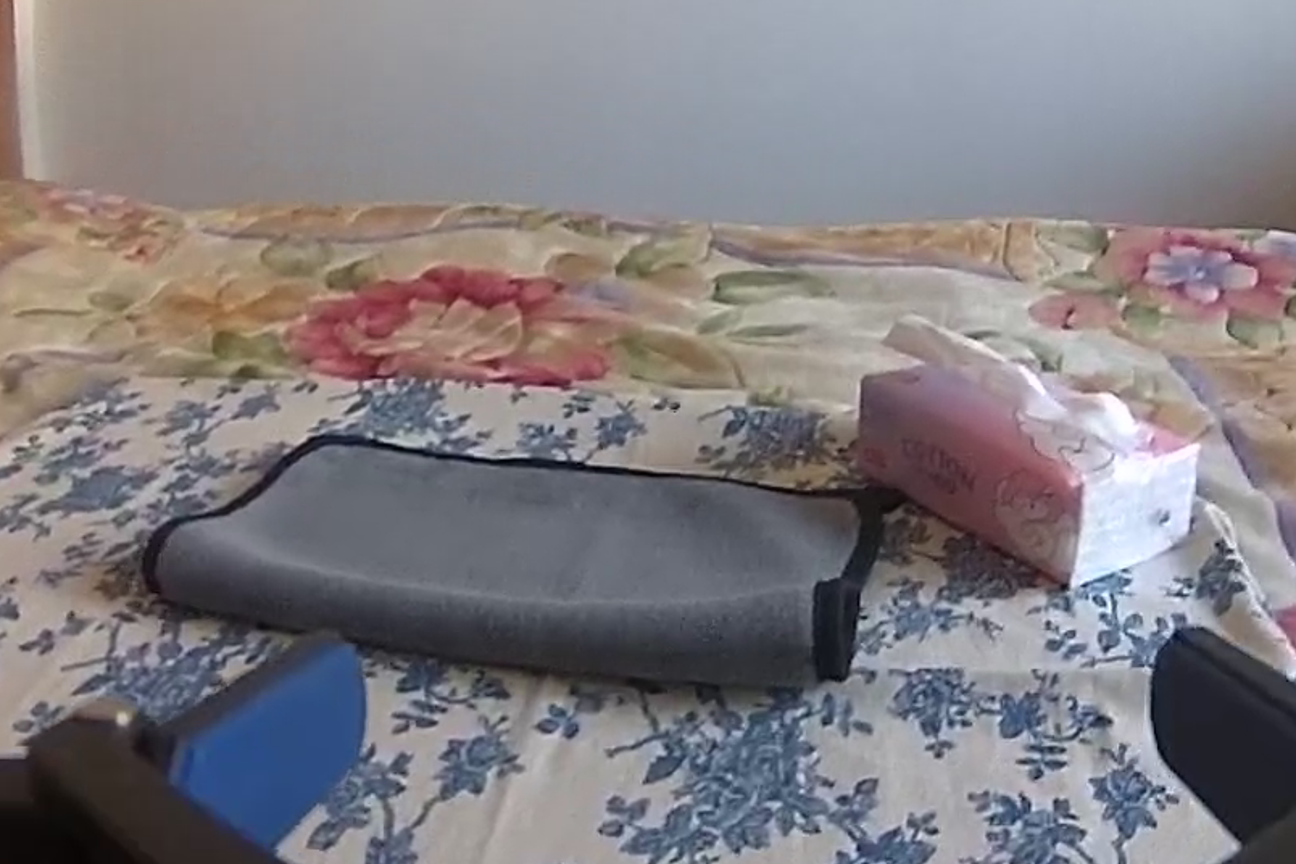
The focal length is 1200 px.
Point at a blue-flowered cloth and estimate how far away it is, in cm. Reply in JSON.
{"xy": [977, 805], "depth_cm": 38.8}
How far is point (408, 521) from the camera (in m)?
0.549
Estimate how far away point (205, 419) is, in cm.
67.6
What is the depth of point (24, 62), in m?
1.907
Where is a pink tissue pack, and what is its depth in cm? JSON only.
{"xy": [1040, 469], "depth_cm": 53.6}
